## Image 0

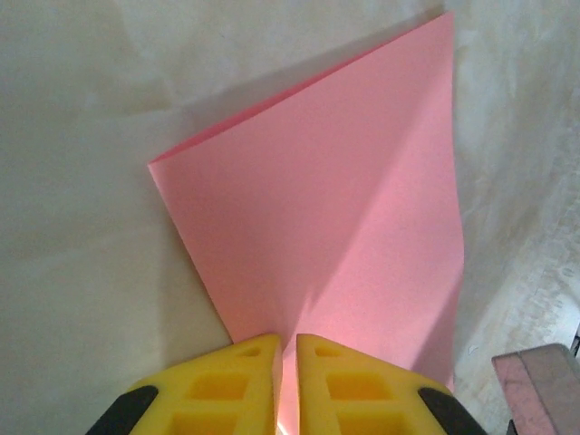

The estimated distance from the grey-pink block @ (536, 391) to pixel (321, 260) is 7.8 centimetres.
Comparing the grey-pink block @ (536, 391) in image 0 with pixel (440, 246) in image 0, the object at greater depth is pixel (440, 246) in image 0.
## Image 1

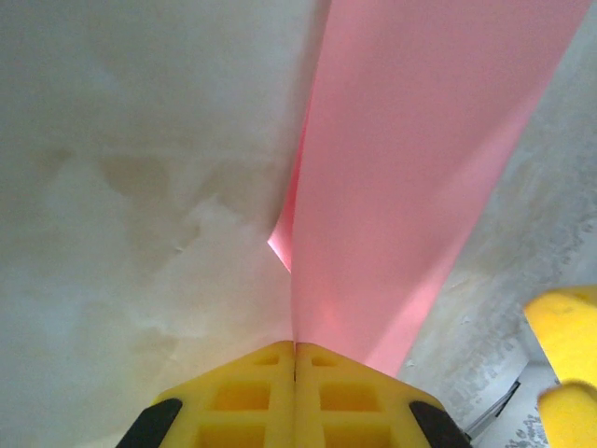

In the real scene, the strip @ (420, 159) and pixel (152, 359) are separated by 8.3 centimetres, point to point.
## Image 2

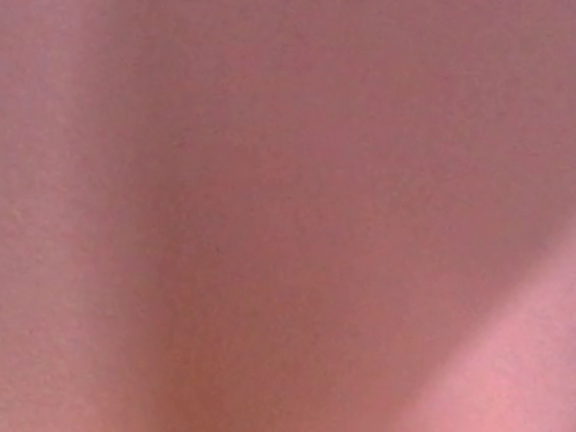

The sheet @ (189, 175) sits 7.0 centimetres from the camera.
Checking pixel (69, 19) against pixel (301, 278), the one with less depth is pixel (69, 19).
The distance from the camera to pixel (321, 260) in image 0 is 9.9 centimetres.
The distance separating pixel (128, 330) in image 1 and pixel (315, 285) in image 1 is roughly 4.7 centimetres.
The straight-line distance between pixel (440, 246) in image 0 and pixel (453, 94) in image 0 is 6.0 centimetres.
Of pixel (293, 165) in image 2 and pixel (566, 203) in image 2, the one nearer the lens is pixel (293, 165) in image 2.
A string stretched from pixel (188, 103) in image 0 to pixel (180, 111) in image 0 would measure 0.2 centimetres.
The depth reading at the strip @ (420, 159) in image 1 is 10.1 centimetres.
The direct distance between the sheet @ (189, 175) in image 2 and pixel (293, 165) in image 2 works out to 1.0 centimetres.
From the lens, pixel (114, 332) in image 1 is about 6.7 centimetres away.
